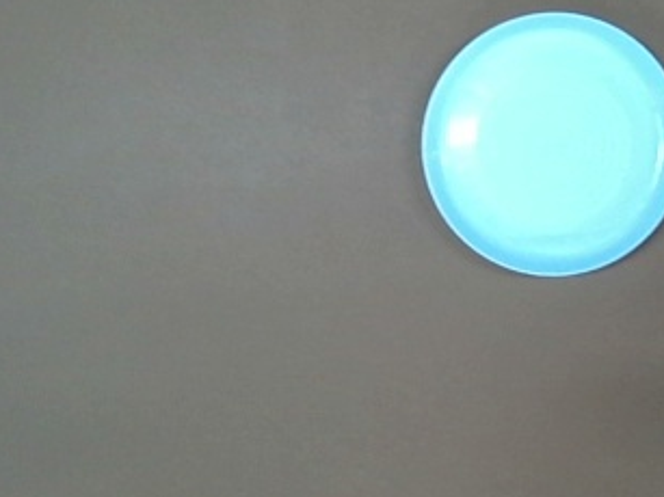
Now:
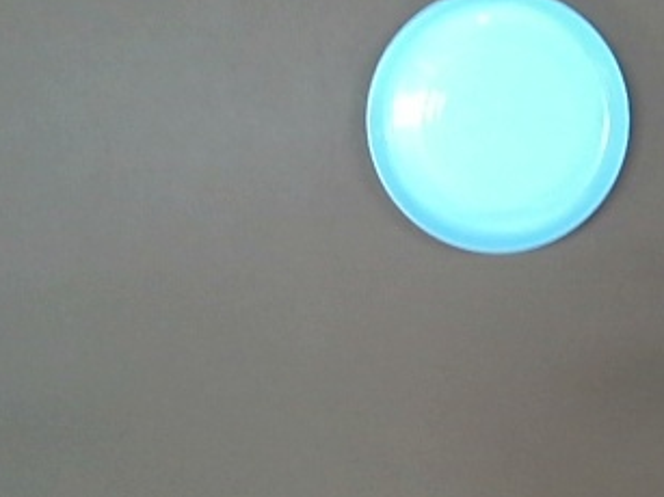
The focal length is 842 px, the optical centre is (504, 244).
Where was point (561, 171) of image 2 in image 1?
[615, 195]
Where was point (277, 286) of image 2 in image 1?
[331, 307]
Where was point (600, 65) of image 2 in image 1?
[656, 91]
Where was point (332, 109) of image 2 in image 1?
[387, 131]
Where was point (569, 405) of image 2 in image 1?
[621, 430]
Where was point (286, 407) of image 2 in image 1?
[337, 427]
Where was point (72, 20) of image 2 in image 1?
[136, 44]
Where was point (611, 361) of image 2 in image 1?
[663, 387]
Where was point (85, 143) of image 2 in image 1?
[145, 164]
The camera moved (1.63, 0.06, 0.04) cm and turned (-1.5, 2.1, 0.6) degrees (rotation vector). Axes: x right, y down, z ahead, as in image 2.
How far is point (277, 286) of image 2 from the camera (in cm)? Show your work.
Same point in image 1: (331, 307)
Lens distortion: small
With the camera's turn undone = (331, 307) rotated by (1.5, -2.1, -0.6) degrees = (299, 287)
Shift in x = 299 − 277 = 22 px
Pixels from centre = 299 − 504 = -205 px
Depth = (focal length × move right − pixels from centre × move ahead) / shift = (842 × 1.63 − (-205) × 0.04) / 22 = (1372.46 − (-8.2)) / 22 = 1380.66 / 22 = 62.8 cm
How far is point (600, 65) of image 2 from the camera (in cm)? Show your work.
Same point in image 1: (656, 91)
Lens distortion: small
With the camera's turn undone = (656, 91) rotated by (1.5, -2.1, -0.6) degrees = (623, 68)
Shift in x = 623 − 600 = 23 px
Pixels from centre = 623 − 504 = 119 px
Depth = (focal length × move right − pixels from centre × move ahead) / shift = (842 × 1.63 − 119 × 0.04) / 23 = (1372.46 − 4.76) / 23 = 1367.7 / 23 = 59.5 cm
